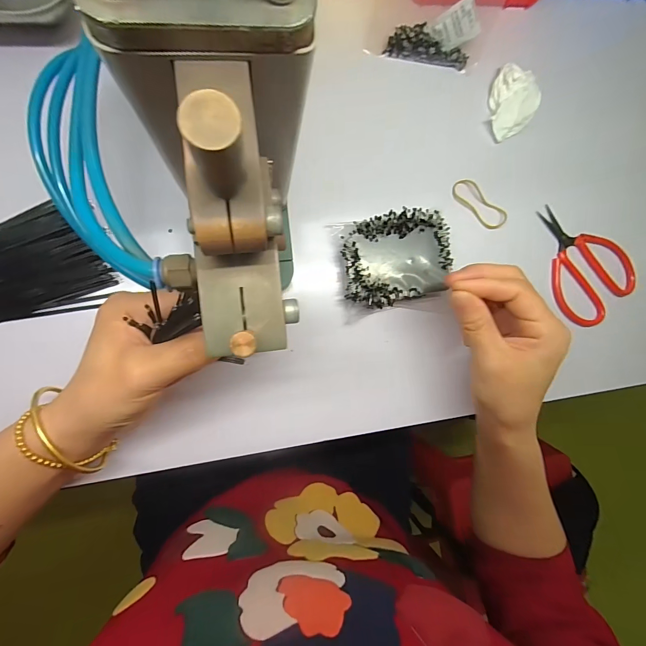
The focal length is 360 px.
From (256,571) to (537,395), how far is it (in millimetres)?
236

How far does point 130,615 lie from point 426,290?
1.001 feet

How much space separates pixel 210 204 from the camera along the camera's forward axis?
108 mm

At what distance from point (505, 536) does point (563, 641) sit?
72 millimetres

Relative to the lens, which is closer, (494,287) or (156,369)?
(156,369)

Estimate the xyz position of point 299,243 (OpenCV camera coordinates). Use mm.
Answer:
(-20, -66, 292)

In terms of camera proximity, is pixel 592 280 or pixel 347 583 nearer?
pixel 347 583

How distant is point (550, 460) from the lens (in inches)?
29.73

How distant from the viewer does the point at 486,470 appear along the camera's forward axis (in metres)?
0.31

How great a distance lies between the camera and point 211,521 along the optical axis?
0.32m

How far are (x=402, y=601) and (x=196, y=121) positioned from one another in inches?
11.20

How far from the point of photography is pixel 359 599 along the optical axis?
0.23 meters

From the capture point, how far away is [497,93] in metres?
0.31

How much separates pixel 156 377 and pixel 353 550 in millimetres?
241

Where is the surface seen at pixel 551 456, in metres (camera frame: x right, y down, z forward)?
(0.483, 0.283, 0.752)

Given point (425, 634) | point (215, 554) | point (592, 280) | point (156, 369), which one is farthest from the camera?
point (592, 280)

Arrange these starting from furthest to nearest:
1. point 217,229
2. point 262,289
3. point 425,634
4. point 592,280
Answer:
point 592,280 → point 425,634 → point 262,289 → point 217,229

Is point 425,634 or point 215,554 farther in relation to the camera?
point 215,554

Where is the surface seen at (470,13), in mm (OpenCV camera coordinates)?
(117, -246, 282)

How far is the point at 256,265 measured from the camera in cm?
13.1

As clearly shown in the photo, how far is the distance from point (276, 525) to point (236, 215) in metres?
0.32

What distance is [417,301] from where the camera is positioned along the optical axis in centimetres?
29.9

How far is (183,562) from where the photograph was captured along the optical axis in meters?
0.27
